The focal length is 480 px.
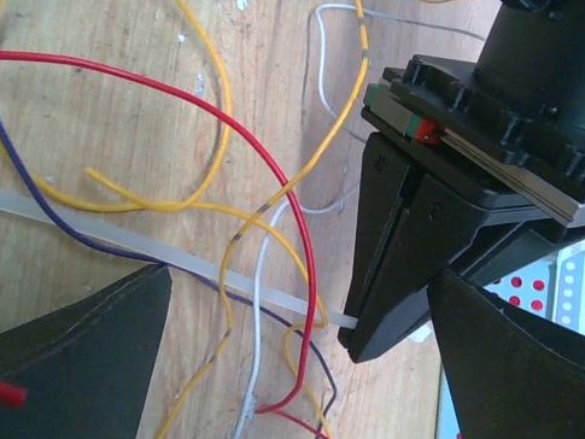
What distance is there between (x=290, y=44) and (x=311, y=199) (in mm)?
70

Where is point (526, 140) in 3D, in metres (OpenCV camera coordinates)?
(0.062, -0.021, 0.123)

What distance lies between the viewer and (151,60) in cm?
14.9

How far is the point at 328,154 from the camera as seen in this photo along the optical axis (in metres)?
0.23

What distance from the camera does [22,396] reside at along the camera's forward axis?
7.7 cm

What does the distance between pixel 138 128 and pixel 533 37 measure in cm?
11.8

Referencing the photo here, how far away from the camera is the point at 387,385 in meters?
0.31

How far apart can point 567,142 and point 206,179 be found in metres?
0.11

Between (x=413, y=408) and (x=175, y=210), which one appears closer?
(x=175, y=210)

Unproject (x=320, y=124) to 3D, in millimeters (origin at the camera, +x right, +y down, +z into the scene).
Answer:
(13, -45, 225)

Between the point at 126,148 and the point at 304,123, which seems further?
the point at 304,123

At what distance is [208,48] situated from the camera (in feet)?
0.55

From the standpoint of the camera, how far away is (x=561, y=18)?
0.12 metres

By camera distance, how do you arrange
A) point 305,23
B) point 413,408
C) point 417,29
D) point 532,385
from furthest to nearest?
point 413,408 > point 417,29 > point 305,23 > point 532,385

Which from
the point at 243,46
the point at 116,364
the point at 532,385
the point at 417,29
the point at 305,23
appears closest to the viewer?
the point at 532,385

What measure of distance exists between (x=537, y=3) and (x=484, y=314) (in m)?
0.08

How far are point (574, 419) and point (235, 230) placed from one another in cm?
13.7

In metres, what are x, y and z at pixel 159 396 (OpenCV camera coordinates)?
(-0.045, 0.060, 0.162)

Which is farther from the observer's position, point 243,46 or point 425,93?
point 243,46

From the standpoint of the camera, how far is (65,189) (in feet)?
0.43

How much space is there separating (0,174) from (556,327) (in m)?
0.13

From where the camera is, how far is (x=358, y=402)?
0.28 meters

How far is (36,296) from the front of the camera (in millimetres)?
127
